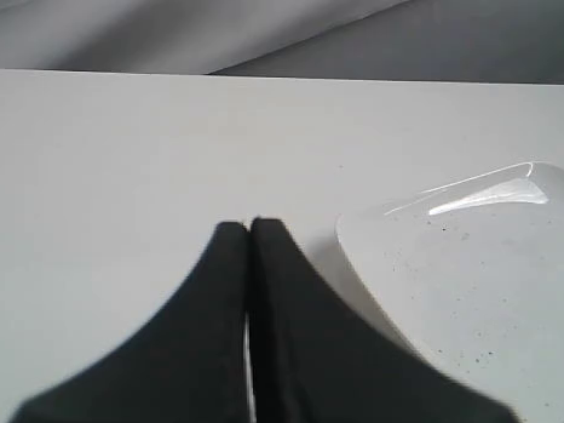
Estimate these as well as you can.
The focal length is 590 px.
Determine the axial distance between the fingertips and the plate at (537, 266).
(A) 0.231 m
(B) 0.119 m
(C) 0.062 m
(A) 0.231 m
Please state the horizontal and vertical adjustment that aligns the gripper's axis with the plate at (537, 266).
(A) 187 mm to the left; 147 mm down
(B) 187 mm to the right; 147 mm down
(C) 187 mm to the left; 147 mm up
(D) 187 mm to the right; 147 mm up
(B) 187 mm to the right; 147 mm down
